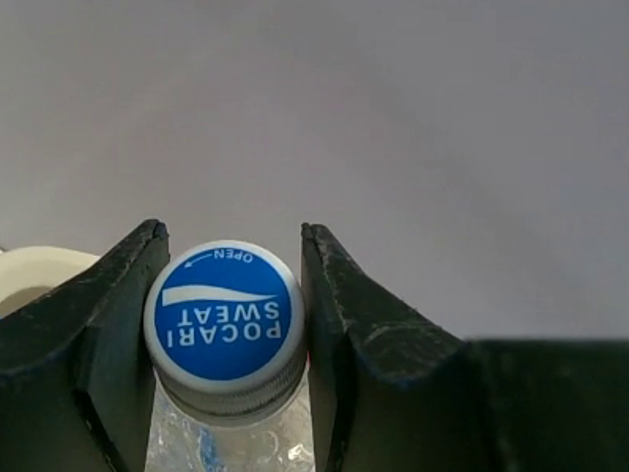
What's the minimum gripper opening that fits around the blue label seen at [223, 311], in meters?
Probably around 0.024 meters.
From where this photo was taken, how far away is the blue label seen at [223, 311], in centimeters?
Estimated at 11.0 centimeters.
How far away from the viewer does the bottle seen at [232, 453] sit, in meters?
Somewhere near 0.140 meters.
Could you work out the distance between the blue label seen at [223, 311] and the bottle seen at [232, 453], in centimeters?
About 5.0 centimeters, straight-line.
